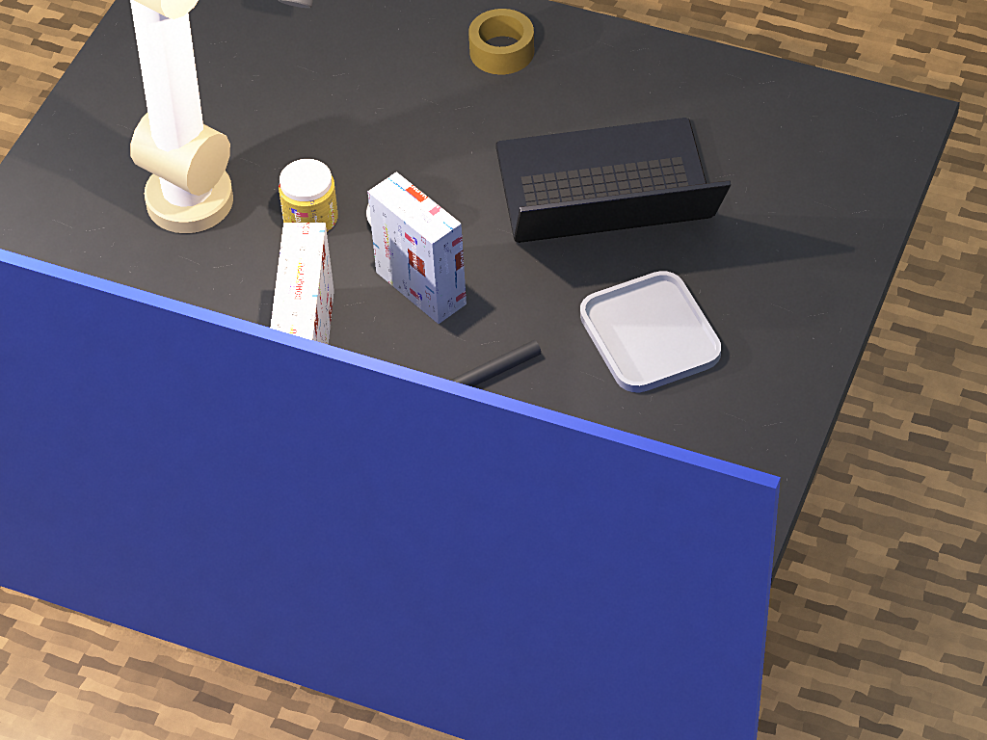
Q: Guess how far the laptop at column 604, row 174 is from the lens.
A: 13.6 feet, roughly.
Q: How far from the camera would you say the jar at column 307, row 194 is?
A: 13.1 feet.
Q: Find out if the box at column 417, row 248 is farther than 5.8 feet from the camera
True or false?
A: True
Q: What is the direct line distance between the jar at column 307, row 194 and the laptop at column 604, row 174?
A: Roughly 1.6 feet in a straight line.
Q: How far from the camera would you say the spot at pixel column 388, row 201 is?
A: Looks like 12.7 feet.
